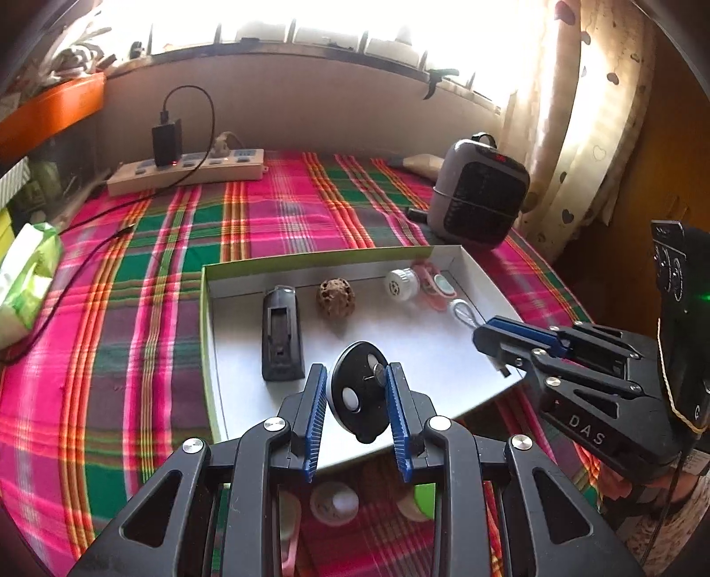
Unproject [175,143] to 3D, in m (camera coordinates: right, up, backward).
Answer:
(-0.255, 0.225, -0.278)

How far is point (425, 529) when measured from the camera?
119 mm

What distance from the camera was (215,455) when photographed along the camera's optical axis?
0.064 m

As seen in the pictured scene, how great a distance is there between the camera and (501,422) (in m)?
0.179

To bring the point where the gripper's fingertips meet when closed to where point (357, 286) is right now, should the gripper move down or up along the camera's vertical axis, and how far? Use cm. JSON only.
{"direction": "up", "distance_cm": 4.8}

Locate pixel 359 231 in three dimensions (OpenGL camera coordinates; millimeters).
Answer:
(6, 80, -304)

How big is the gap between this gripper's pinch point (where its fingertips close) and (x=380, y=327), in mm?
88

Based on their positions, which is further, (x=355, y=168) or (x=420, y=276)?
(x=355, y=168)

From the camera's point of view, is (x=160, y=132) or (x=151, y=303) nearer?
(x=151, y=303)

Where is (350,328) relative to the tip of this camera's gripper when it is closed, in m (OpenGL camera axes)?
(-0.003, 0.014, -0.077)

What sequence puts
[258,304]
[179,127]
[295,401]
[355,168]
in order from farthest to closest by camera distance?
1. [355,168]
2. [179,127]
3. [258,304]
4. [295,401]

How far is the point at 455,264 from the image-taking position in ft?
0.901

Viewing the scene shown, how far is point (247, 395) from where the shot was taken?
154mm

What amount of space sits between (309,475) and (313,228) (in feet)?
0.860

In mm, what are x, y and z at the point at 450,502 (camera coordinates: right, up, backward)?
(21, -44, -45)

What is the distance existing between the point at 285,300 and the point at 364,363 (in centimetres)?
9.2

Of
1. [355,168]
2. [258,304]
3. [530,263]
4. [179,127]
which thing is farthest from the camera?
[355,168]

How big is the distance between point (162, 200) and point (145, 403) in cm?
27.4

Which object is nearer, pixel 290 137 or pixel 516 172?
pixel 516 172

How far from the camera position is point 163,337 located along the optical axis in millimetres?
165

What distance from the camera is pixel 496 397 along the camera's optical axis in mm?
159

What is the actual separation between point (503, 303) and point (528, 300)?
11.0 cm

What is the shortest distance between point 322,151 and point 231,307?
1.388ft

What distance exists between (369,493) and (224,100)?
58.1 centimetres

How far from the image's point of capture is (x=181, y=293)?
194mm

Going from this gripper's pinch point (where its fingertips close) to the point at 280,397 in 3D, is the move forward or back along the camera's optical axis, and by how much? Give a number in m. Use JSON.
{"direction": "forward", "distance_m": 0.029}

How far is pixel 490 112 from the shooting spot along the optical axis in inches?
19.95
